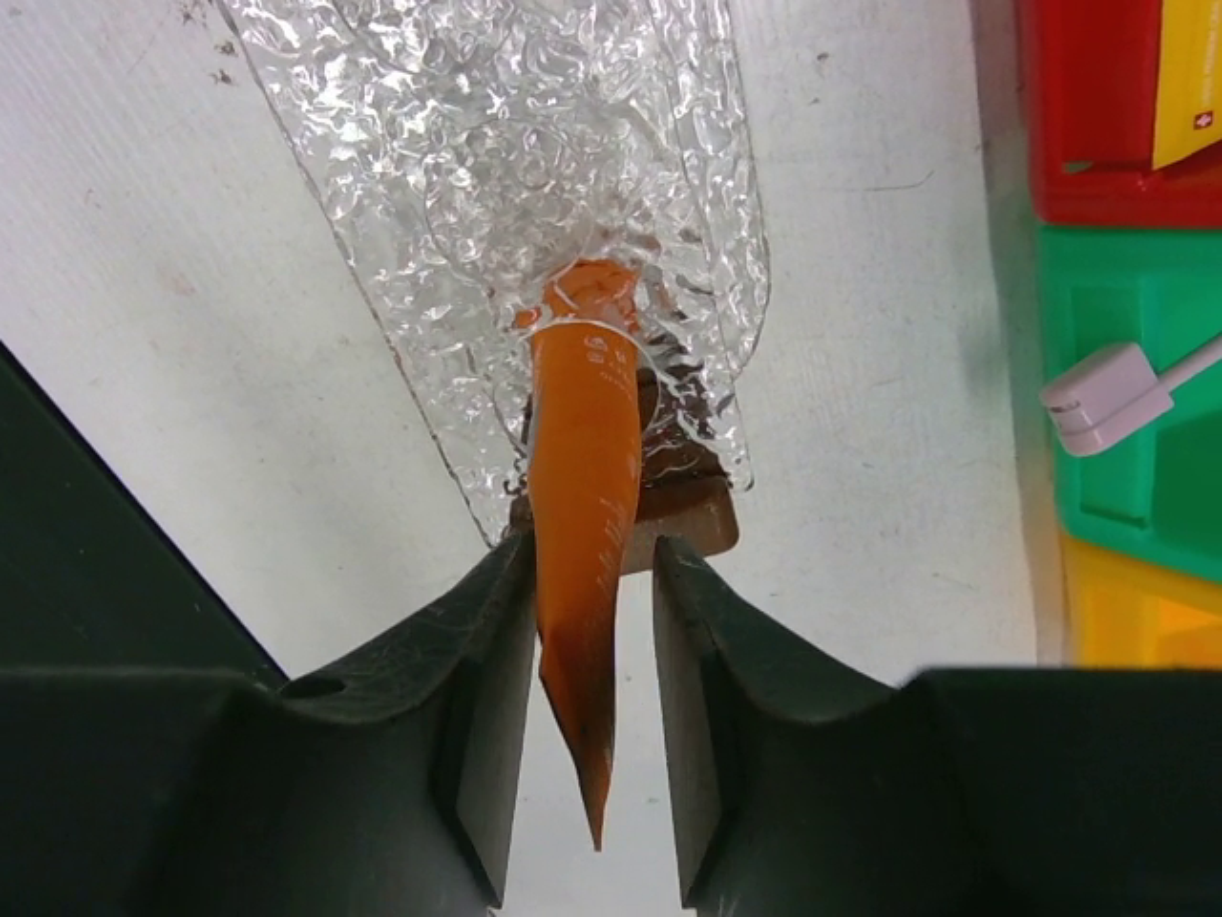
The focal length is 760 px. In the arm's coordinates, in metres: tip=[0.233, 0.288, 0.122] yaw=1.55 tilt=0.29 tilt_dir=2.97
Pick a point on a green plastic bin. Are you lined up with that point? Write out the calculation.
Green plastic bin: at (1142, 497)
Where the gripper would land: (592, 550)
Gap right in the image ≈ 0.177 m
Gap up in the image ≈ -0.043 m, ignoring height (the point only appears above the landing spot because of the viewpoint)
Image right, in the arm's axes = (cos(yaw), sin(yaw)) = (cos(1.55), sin(1.55)) = (0.021, 1.000)
Image up, in the arm's axes = (-sin(yaw), cos(yaw)) = (-1.000, 0.021)
Move = gap right * image right + gap up * image up = 0.177 * (0.021, 1.000) + (-0.043) * (-1.000, 0.021) = (0.047, 0.176) m
New position = tip + move = (0.233, 0.288) + (0.047, 0.176) = (0.280, 0.464) m
Length of the move = sqrt(0.047^2 + 0.176^2) = 0.182 m
Lined up (within 0.02 m)? 0.182 >= 0.02, so no
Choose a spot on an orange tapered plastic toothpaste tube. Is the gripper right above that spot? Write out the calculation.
Orange tapered plastic toothpaste tube: at (583, 476)
Where the gripper would land: (592, 550)
Gap right in the image ≈ -0.002 m
Gap up in the image ≈ 0.023 m
Image right, in the arm's axes = (cos(yaw), sin(yaw)) = (cos(1.55), sin(1.55)) = (0.021, 1.000)
Image up, in the arm's axes = (-sin(yaw), cos(yaw)) = (-1.000, 0.021)
Move = gap right * image right + gap up * image up = -0.002 * (0.021, 1.000) + 0.023 * (-1.000, 0.021) = (-0.023, -0.002) m
New position = tip + move = (0.233, 0.288) + (-0.023, -0.002) = (0.210, 0.286) m
Length of the move = sqrt((-0.023)^2 + (-0.002)^2) = 0.023 m
Lined up (within 0.02 m)? 0.023 >= 0.02, so no
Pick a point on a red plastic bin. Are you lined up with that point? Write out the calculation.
Red plastic bin: at (1089, 48)
Where the gripper would land: (592, 550)
Gap right in the image ≈ 0.118 m
Gap up in the image ≈ 0.082 m
Image right, in the arm's axes = (cos(yaw), sin(yaw)) = (cos(1.55), sin(1.55)) = (0.021, 1.000)
Image up, in the arm's axes = (-sin(yaw), cos(yaw)) = (-1.000, 0.021)
Move = gap right * image right + gap up * image up = 0.118 * (0.021, 1.000) + 0.082 * (-1.000, 0.021) = (-0.080, 0.120) m
New position = tip + move = (0.233, 0.288) + (-0.080, 0.120) = (0.153, 0.408) m
Length of the move = sqrt((-0.080)^2 + 0.120^2) = 0.144 m
Lined up (within 0.02 m)? 0.144 >= 0.02, so no
